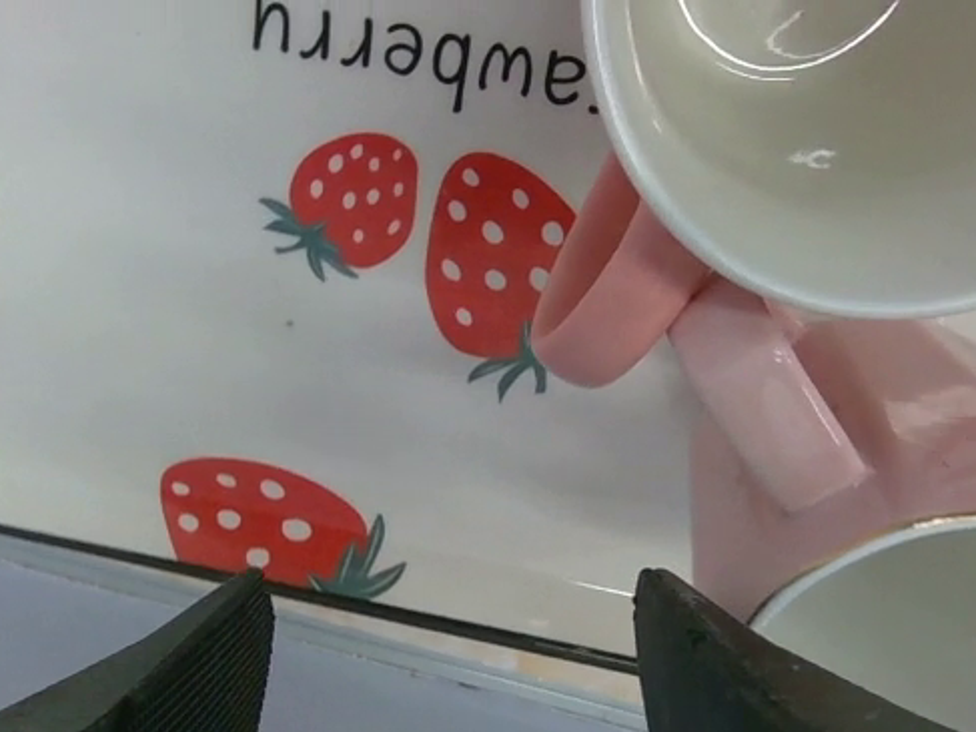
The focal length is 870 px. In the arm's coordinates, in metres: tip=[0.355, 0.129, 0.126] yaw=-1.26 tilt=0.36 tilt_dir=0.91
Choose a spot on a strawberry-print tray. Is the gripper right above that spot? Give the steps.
Strawberry-print tray: pixel (175, 225)
Going straight down, the gripper lands at: (533, 350)
Offset right in the picture ~ -0.097 m
Offset up in the picture ~ 0.029 m
Picture right, in the arm's axes = (cos(yaw), sin(yaw)) = (cos(-1.26), sin(-1.26)) = (0.306, -0.952)
Picture up, in the arm's axes = (-sin(yaw), cos(yaw)) = (0.952, 0.306)
Move = offset right * picture right + offset up * picture up = -0.097 * (0.306, -0.952) + 0.029 * (0.952, 0.306) = (-0.002, 0.101) m
New position = tip + move = (0.355, 0.129) + (-0.002, 0.101) = (0.353, 0.230) m
Length of the move = sqrt((-0.002)**2 + 0.101**2) = 0.101 m
Lined up (within 0.02 m)? 0.101 >= 0.02, so no
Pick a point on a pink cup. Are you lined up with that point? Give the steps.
Pink cup: pixel (960, 626)
Going straight down, the gripper lands at: (533, 350)
Offset right in the picture ~ 0.087 m
Offset up in the picture ~ -0.005 m
Picture right, in the arm's axes = (cos(yaw), sin(yaw)) = (cos(-1.26), sin(-1.26)) = (0.306, -0.952)
Picture up, in the arm's axes = (-sin(yaw), cos(yaw)) = (0.952, 0.306)
Move = offset right * picture right + offset up * picture up = 0.087 * (0.306, -0.952) + (-0.005) * (0.952, 0.306) = (0.022, -0.084) m
New position = tip + move = (0.355, 0.129) + (0.022, -0.084) = (0.377, 0.045) m
Length of the move = sqrt(0.022**2 + (-0.084)**2) = 0.087 m
Lined up (within 0.02 m)? 0.087 >= 0.02, so no
